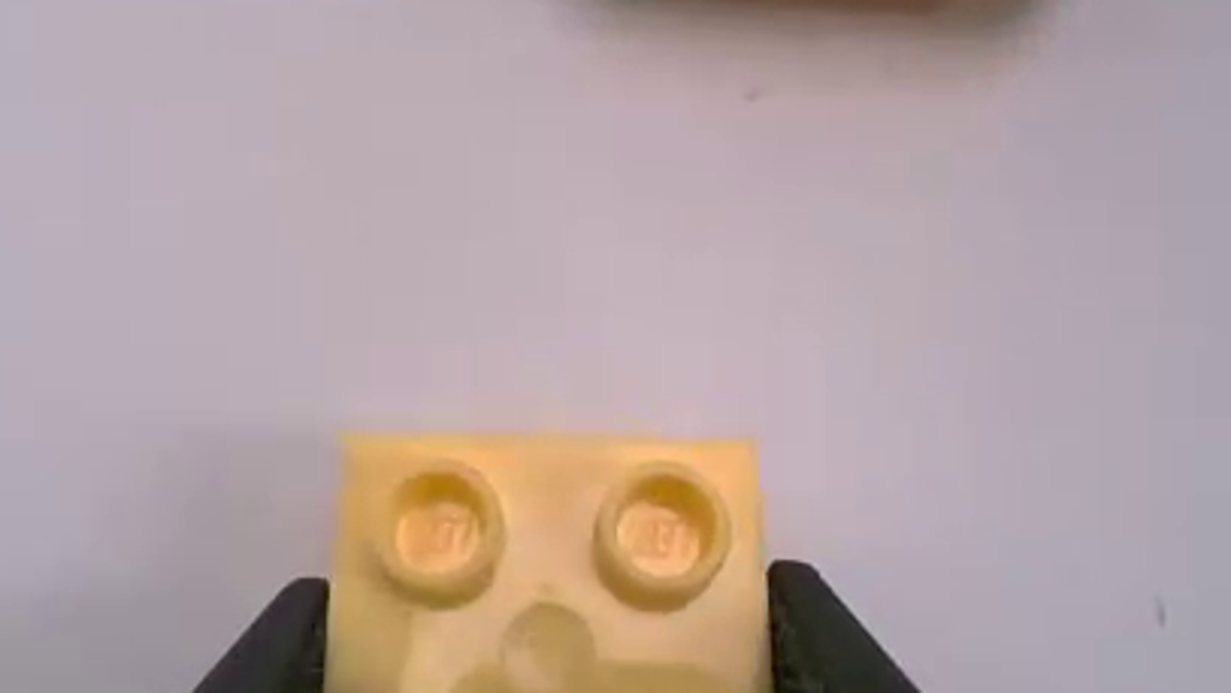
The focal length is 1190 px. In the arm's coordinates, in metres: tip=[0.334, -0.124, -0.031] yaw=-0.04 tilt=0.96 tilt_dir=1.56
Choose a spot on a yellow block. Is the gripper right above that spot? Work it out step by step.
Yellow block: at (545, 688)
Spot straight below the gripper: (549, 639)
Offset right in the picture: about 0.000 m
Offset up in the picture: about -0.005 m
Picture right, in the arm's axes = (cos(yaw), sin(yaw)) = (cos(-0.04), sin(-0.04)) = (0.999, -0.040)
Picture up, in the arm's axes = (-sin(yaw), cos(yaw)) = (0.040, 0.999)
Move = offset right * picture right + offset up * picture up = 0.000 * (0.999, -0.040) + (-0.005) * (0.040, 0.999) = (0.000, -0.005) m
New position = tip + move = (0.334, -0.124) + (0.000, -0.005) = (0.334, -0.129) m
Distance to move = sqrt(0.000^2 + (-0.005)^2) = 0.005 m
Lined up (within 0.02 m)? 0.005 < 0.02, so yes
